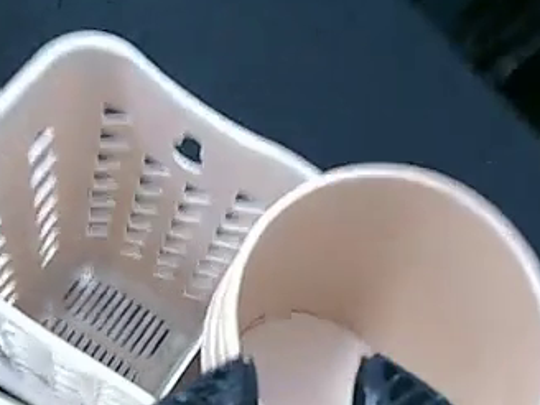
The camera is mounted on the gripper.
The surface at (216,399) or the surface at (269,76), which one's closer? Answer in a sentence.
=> Between the surface at (269,76) and the surface at (216,399), the one that comes first in depth is the surface at (216,399).
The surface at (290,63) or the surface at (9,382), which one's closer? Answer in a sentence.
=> Between the surface at (9,382) and the surface at (290,63), the one that comes first in depth is the surface at (9,382).
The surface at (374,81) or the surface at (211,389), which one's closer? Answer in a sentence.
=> Between the surface at (211,389) and the surface at (374,81), the one that comes first in depth is the surface at (211,389).
